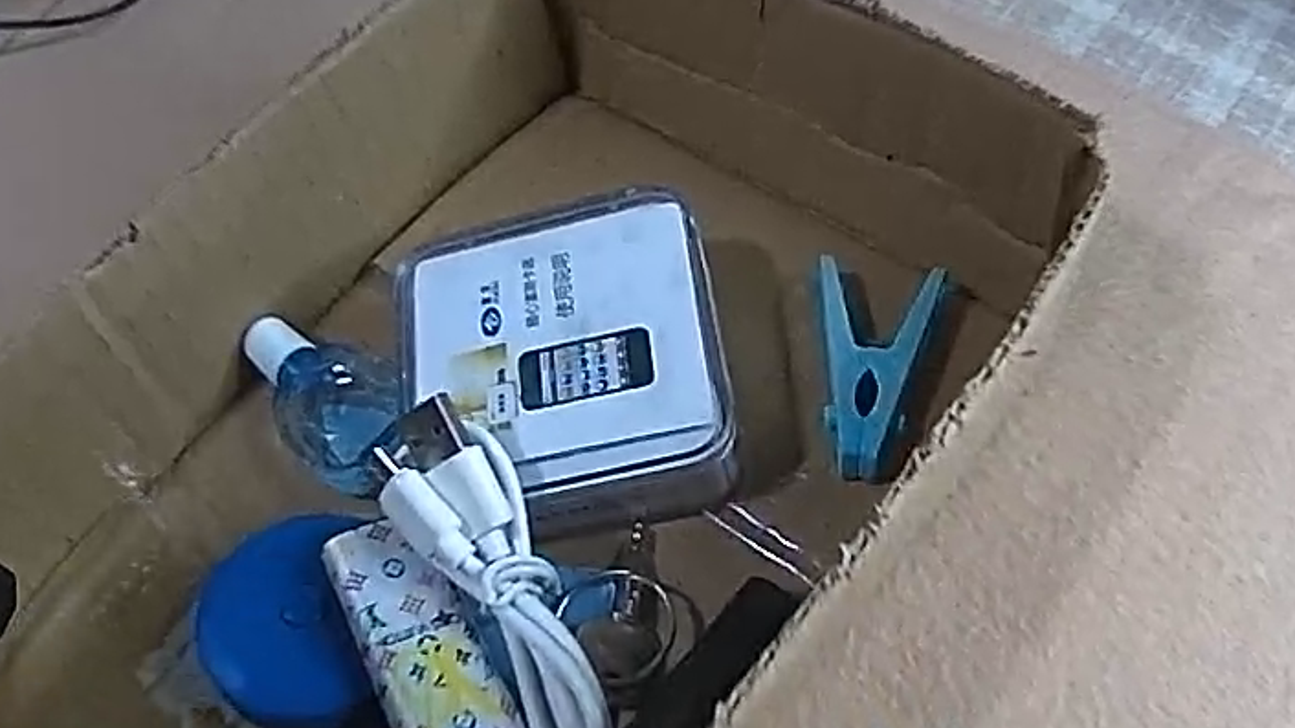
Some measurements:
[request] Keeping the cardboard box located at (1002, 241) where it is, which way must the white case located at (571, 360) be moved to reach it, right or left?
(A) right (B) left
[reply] A
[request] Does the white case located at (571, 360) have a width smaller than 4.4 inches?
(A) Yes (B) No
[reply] A
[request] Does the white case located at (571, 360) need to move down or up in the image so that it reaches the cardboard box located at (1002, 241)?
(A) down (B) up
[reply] B
